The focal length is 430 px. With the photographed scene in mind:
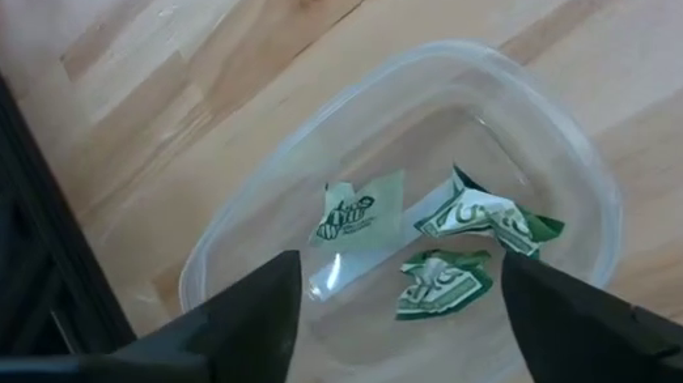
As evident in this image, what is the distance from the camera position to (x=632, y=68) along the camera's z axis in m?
0.147

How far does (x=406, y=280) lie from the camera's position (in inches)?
7.37

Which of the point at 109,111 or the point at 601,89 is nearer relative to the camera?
the point at 601,89

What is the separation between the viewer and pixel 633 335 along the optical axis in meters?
0.061

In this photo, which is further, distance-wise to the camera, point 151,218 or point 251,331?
point 151,218

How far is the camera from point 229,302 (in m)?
0.077

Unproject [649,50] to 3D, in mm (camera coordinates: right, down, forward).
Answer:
(111, -51, 145)

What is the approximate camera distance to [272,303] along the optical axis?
0.268 ft

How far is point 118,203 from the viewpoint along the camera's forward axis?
27.2 cm

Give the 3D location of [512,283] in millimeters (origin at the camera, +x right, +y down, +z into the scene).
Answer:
(40, 22, 97)

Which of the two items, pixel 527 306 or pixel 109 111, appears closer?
pixel 527 306

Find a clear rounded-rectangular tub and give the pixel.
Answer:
(401, 218)

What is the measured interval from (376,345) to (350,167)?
8.5 cm

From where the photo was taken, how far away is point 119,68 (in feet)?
0.856

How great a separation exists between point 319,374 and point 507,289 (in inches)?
5.42

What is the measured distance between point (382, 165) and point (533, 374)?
0.373 ft

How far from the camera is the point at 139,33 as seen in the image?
0.829 ft

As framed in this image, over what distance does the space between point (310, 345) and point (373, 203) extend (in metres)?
0.083
